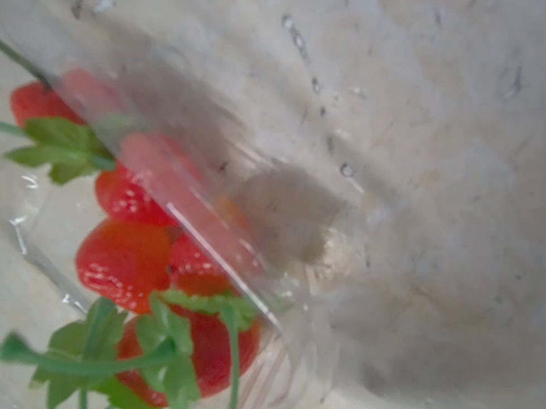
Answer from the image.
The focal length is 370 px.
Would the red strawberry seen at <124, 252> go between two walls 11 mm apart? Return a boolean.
False
